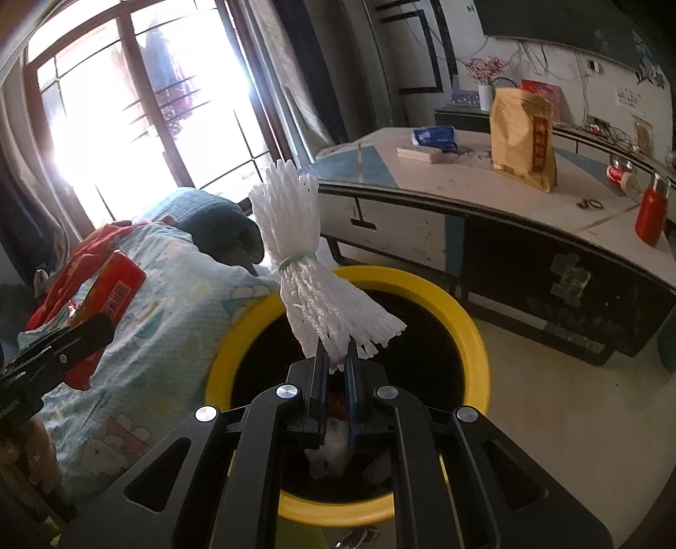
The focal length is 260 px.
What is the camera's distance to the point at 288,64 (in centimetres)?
136.8

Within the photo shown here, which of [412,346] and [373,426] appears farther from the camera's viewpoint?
[412,346]

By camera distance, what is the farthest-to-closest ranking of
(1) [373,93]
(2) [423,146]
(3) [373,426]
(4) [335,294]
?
1. (1) [373,93]
2. (2) [423,146]
3. (4) [335,294]
4. (3) [373,426]

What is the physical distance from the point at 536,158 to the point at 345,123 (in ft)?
6.065

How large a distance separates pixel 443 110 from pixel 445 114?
6.0cm

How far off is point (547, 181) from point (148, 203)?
2164mm

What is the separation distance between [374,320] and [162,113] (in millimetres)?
1997

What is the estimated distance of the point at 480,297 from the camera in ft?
2.350

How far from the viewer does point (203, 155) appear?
1626 mm

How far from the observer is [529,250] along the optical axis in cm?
45.9

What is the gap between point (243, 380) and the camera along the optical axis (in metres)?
0.268

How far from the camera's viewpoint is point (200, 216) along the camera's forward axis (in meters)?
0.833

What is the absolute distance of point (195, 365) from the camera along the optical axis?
235 millimetres

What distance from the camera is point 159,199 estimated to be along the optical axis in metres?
1.333

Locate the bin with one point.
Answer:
[333,447]

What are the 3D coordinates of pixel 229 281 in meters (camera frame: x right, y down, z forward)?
(-0.126, 0.005, 0.288)

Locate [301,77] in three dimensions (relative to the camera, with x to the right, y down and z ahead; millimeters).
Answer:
(-254, -1433, 1441)

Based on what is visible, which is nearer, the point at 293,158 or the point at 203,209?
the point at 203,209
